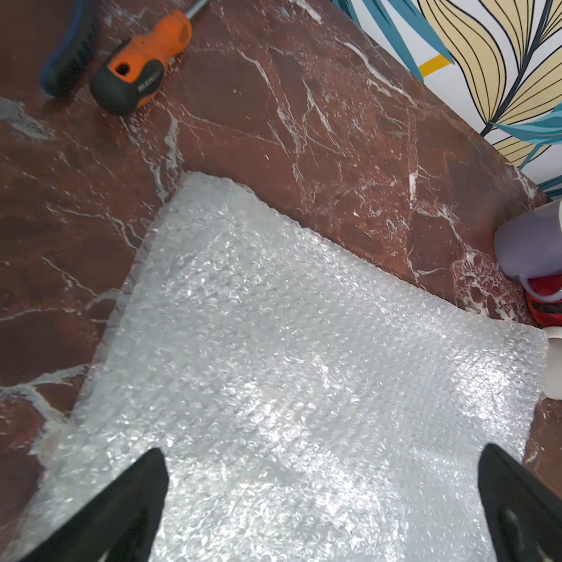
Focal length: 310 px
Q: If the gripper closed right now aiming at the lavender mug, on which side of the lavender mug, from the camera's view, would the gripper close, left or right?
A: left
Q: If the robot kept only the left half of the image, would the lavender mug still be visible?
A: no
